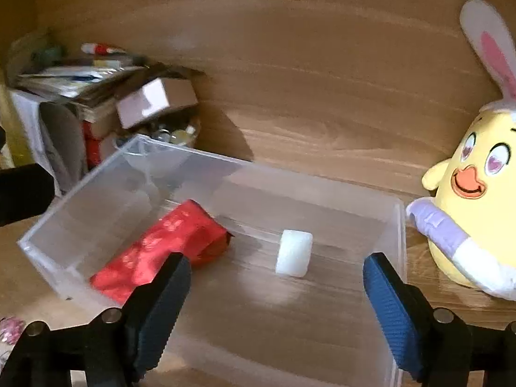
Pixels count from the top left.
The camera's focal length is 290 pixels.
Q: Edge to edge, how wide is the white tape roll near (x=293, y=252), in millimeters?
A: Width-wise, the white tape roll near (x=293, y=252) comes in at 27 mm.
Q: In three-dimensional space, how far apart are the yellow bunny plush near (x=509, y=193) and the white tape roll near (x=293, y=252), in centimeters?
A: The 3D distance between the yellow bunny plush near (x=509, y=193) and the white tape roll near (x=293, y=252) comes to 18.3 cm.
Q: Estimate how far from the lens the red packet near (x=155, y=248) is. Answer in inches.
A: The red packet near (x=155, y=248) is at a depth of 9.1 in.
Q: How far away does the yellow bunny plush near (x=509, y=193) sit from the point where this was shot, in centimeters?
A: The yellow bunny plush near (x=509, y=193) appears at a camera distance of 16.7 cm.
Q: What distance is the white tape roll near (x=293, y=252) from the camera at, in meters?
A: The range from the camera to the white tape roll near (x=293, y=252) is 0.229 m.
